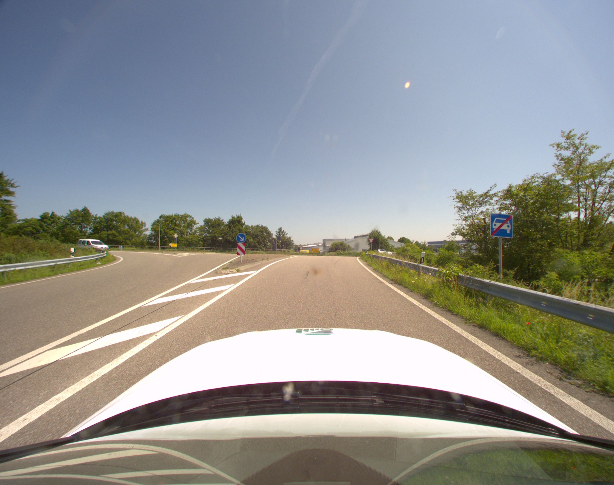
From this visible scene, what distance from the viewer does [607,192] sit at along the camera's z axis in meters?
7.92

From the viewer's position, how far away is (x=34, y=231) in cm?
4909

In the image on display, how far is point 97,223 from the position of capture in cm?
5161

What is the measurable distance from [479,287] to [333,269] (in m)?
7.96

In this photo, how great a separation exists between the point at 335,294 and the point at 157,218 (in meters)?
58.6

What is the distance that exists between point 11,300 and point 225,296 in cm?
584

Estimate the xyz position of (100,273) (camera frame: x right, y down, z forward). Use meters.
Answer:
(-10.62, 1.62, 11.59)

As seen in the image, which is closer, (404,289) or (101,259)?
(404,289)

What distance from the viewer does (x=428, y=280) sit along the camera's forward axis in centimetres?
688

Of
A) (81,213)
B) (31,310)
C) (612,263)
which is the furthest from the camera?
(81,213)

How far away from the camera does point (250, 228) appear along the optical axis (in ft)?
182

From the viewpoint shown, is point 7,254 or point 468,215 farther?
point 7,254

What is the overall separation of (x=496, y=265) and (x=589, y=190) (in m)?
4.01

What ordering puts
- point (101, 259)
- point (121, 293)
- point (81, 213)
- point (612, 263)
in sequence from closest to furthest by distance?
point (121, 293), point (612, 263), point (101, 259), point (81, 213)

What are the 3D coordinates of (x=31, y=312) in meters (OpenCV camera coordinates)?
(-6.38, 1.61, 5.23)

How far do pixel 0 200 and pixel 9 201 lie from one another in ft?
3.24

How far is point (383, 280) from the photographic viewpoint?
9585mm

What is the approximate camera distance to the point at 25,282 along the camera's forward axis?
9653 mm

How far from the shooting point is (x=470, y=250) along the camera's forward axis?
44.8 feet

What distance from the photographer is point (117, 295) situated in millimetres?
6653

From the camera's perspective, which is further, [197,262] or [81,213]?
[81,213]

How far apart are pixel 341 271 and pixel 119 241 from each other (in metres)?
56.4

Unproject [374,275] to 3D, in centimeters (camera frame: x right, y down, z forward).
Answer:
(301, 162, 1099)
